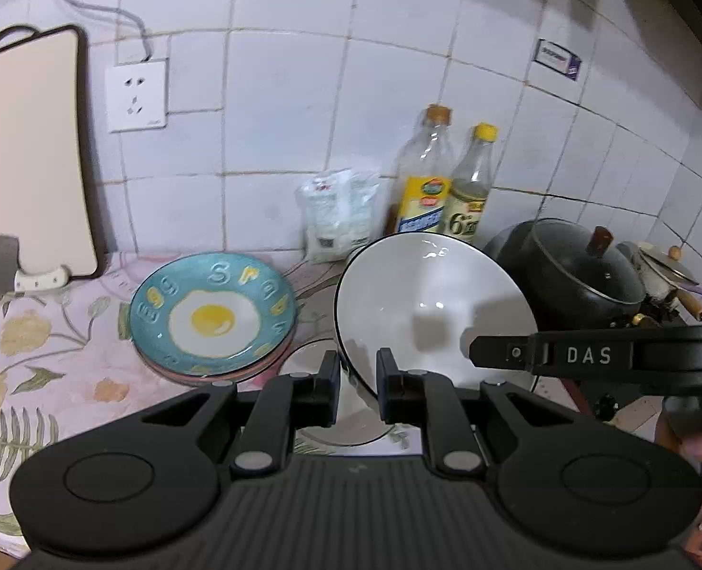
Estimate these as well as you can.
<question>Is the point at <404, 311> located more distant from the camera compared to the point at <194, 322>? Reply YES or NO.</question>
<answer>NO</answer>
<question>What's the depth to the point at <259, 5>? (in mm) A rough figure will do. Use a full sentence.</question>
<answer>The estimated depth of the point at <259, 5> from the camera is 322 millimeters.</answer>
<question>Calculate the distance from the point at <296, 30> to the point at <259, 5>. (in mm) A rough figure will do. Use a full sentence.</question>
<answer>The segment joining the point at <296, 30> and the point at <259, 5> has a length of 59 millimeters.</answer>
